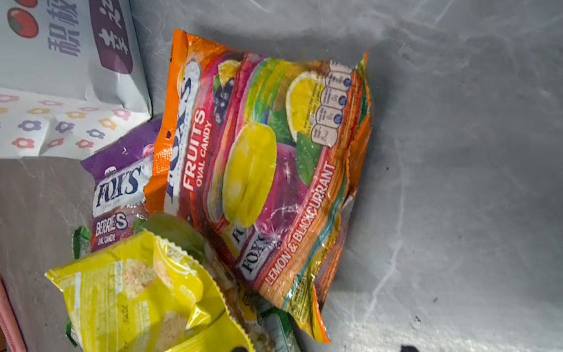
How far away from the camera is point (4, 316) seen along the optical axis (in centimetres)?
53.9

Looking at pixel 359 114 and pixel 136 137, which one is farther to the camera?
pixel 136 137

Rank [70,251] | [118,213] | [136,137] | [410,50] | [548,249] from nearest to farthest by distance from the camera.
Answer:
[548,249]
[410,50]
[118,213]
[136,137]
[70,251]

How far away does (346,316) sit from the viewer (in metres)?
0.174

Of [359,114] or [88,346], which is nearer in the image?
[359,114]

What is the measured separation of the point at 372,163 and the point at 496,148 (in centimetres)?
5.7

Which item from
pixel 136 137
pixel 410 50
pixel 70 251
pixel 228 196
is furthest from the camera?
pixel 70 251

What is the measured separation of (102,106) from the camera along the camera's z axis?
10.27 inches

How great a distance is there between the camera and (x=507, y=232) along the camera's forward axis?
0.123 m

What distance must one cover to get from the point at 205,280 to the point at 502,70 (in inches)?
6.04

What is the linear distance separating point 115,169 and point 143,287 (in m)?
0.156

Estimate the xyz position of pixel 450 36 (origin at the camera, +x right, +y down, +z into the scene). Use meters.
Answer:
(0.076, -0.059, 0.135)

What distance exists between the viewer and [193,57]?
21.2 centimetres

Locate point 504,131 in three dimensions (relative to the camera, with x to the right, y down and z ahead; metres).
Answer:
(0.094, -0.017, 0.123)

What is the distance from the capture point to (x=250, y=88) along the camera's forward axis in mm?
167

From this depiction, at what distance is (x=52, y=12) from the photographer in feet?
0.736

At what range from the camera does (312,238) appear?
151 millimetres

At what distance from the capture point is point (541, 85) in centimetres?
11.4

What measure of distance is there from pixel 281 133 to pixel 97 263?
0.123 m

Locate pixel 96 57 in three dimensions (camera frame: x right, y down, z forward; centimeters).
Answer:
(-12.7, -7.8, 24.4)

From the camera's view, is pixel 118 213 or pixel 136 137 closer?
pixel 118 213

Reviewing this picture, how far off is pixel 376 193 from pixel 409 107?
43 millimetres

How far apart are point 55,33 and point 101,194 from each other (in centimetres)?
12.3
